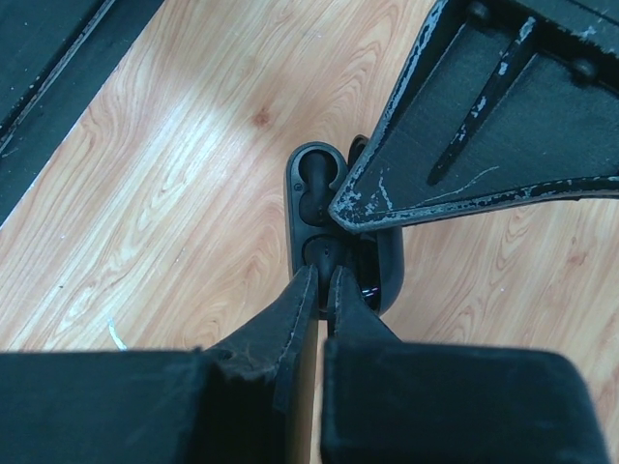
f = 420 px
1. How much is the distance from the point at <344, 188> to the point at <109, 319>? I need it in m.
Roughly 0.265 metres.
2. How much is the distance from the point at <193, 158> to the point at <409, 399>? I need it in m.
Roughly 0.337 metres.
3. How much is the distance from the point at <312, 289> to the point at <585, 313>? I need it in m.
Roughly 0.422 metres.
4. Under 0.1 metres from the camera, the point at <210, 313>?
No.
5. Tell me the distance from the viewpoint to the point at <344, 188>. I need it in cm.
Roughly 13.4 centimetres.
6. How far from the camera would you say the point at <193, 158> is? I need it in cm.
Roughly 34.4 centimetres.
